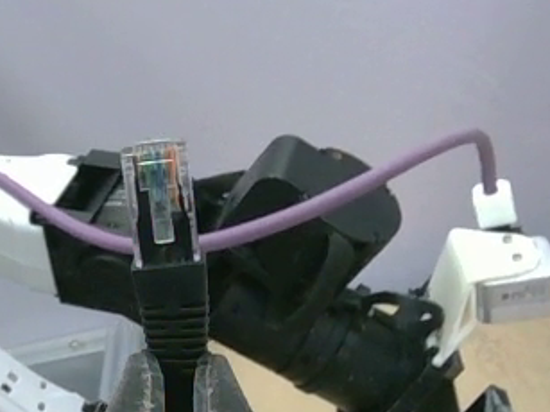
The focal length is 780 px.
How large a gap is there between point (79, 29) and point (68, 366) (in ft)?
1.238

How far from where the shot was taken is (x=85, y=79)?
28.01 inches

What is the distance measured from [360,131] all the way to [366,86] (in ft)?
0.148

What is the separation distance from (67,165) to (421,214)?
1.569 ft

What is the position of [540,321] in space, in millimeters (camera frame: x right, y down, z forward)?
(247, 110, 754)

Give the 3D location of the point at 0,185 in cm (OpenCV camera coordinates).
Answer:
(-14.0, -1.1, 38.8)

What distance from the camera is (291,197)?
35.0cm

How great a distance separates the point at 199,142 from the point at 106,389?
279 millimetres

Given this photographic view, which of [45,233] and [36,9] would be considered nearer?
[45,233]

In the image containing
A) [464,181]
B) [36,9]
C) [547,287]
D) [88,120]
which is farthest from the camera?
[464,181]

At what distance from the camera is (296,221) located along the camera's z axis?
34.1 centimetres

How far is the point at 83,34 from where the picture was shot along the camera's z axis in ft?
2.263

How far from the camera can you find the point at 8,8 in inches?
26.50

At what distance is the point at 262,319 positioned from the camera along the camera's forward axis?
38.4 centimetres

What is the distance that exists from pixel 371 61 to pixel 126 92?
0.733 ft

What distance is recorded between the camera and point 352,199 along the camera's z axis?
35.0 centimetres

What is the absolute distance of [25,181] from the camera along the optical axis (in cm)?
39.9

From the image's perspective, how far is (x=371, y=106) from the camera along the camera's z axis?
0.747 m

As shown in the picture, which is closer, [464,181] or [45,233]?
[45,233]

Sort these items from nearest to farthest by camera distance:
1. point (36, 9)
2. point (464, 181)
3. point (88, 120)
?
point (36, 9), point (88, 120), point (464, 181)

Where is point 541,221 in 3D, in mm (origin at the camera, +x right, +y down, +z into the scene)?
(269, 18, 830)

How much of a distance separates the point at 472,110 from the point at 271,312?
0.439 metres

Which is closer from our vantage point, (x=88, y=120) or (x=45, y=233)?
(x=45, y=233)
